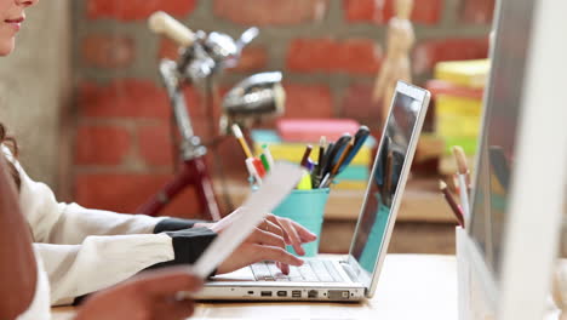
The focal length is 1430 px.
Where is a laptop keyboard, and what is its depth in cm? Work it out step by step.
Location: (298, 272)
Opposite edges: (252, 272), (338, 273)
Apparent size = √((338 − 252)² + (273 − 272)²) = 86 px
True size ≈ 12.9 cm
Depth = focal length × true size ÷ apparent size = 1430 × 12.9 ÷ 86 = 214.5 cm
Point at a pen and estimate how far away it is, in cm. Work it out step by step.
Location: (462, 177)
Opposite edges: (458, 146), (467, 216)
Apparent size = √((467 − 458)² + (216 − 146)²) = 71 px
True size ≈ 10.0 cm
Depth = focal length × true size ÷ apparent size = 1430 × 10.0 ÷ 71 = 201.4 cm
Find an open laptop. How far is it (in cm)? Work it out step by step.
Location: (366, 232)
Opposite edges: (281, 300), (429, 93)
Apparent size = √((429 − 281)² + (300 − 93)²) = 254 px
True size ≈ 37.4 cm
Depth = focal length × true size ÷ apparent size = 1430 × 37.4 ÷ 254 = 210.6 cm
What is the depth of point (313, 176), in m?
2.385
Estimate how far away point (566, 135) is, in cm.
140.0
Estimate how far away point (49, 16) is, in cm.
326.5
